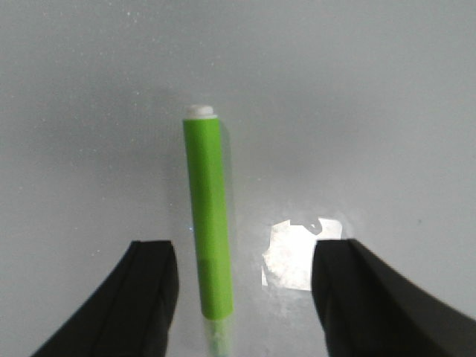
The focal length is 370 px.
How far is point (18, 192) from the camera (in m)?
0.175
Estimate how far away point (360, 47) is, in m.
0.161
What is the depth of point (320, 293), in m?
0.101
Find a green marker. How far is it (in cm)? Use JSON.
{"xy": [202, 123], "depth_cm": 15.2}
